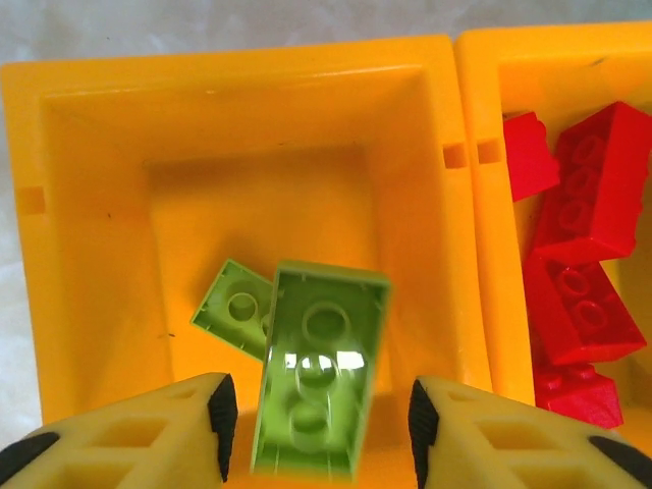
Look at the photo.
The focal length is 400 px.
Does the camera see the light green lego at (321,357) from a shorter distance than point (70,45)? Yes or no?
Yes.
